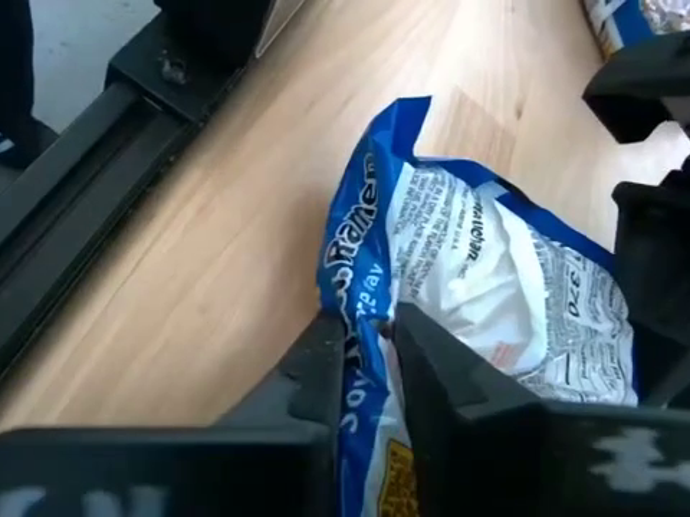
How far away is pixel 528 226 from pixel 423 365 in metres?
0.07

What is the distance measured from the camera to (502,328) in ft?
0.39

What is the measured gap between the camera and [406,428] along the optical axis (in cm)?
8.6

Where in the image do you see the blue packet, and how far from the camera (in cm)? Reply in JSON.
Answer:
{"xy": [482, 293], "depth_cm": 11.8}

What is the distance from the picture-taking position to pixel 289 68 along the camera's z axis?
13.2 cm

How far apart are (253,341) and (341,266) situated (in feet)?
0.09

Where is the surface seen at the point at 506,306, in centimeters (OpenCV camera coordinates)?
(4.0, 1.2, 11.9)

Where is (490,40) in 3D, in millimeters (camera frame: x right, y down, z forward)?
(58, -88, 193)

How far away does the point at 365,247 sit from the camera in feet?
0.36

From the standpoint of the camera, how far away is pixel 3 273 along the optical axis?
0.08 m

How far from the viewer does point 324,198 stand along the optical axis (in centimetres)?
12.7

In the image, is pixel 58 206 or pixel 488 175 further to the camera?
pixel 488 175

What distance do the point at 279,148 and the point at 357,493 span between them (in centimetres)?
8.3

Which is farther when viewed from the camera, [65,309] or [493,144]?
[493,144]

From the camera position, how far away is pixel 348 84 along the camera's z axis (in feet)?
0.47

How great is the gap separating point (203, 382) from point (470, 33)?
165 mm

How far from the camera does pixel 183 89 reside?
0.348 ft
